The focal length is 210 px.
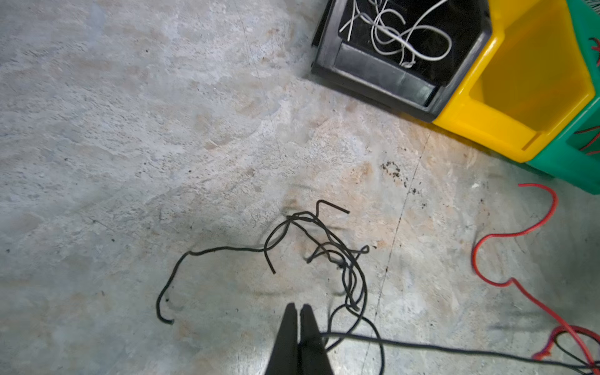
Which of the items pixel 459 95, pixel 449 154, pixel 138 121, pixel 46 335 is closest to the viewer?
pixel 46 335

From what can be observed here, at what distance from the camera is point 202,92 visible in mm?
165

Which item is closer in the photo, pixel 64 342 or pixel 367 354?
pixel 64 342

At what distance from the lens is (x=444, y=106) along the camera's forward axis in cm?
18.2

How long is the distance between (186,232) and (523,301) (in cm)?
31.7

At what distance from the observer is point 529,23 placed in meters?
0.24

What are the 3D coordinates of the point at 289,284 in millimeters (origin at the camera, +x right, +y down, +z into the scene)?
(-4, 61, 150)

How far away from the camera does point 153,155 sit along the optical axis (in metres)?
0.14

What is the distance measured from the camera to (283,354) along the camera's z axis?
65mm

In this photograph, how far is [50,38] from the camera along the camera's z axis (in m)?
0.14

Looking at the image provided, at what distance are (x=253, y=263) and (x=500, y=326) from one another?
234 mm

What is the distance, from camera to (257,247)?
0.491 ft

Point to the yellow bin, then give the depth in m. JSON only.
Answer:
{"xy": [480, 127], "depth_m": 0.196}

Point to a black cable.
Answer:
[455, 350]

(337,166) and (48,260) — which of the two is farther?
(337,166)

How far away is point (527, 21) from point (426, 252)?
278 millimetres

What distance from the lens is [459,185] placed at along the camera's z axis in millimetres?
222

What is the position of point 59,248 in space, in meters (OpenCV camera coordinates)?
(-0.134, 0.029, 0.119)

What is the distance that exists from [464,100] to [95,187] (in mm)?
283

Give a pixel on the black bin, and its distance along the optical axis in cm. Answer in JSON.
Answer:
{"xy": [383, 74], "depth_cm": 17.2}
